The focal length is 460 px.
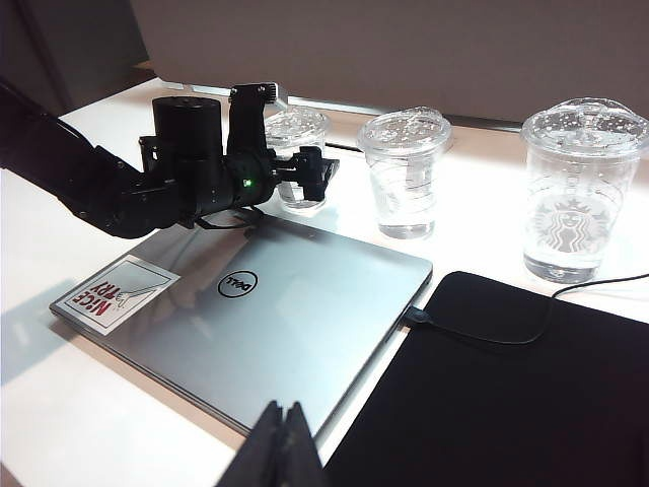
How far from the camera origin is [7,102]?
1.035 ft

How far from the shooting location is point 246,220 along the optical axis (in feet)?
1.83

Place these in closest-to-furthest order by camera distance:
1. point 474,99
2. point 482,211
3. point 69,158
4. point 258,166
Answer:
point 69,158 < point 258,166 < point 482,211 < point 474,99

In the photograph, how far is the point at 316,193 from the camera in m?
0.50

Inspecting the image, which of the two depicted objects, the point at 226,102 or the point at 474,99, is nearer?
the point at 474,99

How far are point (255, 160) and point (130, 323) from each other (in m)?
0.20

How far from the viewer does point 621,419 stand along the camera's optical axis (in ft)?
1.04

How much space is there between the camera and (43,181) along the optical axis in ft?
1.13

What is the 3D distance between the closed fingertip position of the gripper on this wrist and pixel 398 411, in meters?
0.27

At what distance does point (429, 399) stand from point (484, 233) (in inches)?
9.10

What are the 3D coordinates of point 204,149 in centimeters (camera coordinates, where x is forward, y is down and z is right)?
(41.2, -8.2, -11.2)

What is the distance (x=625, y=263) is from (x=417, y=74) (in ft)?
1.43

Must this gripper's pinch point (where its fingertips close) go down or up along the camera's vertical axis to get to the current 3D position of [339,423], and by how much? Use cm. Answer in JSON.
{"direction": "down", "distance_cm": 9.7}

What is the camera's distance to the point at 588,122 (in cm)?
37.7

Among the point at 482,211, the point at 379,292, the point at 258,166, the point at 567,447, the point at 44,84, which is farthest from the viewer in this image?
the point at 44,84

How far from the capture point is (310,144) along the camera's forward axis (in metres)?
0.53

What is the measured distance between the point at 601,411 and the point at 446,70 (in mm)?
541

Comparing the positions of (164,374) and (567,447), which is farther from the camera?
(164,374)

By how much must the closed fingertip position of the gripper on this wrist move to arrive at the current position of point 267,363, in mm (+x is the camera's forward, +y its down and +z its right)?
(281, 62, -42)

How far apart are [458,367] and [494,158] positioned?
381 millimetres

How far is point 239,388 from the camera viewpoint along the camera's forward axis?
1.185 ft

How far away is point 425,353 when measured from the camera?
38.1 centimetres

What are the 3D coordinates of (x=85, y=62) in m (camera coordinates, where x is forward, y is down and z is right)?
(2.187, -0.848, -1.155)

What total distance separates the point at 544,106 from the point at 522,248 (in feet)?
0.93

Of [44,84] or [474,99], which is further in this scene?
[44,84]

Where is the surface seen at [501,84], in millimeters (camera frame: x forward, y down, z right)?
(672, -228, 248)

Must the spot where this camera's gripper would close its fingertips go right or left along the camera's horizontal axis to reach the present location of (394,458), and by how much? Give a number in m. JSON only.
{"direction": "right", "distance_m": 0.052}
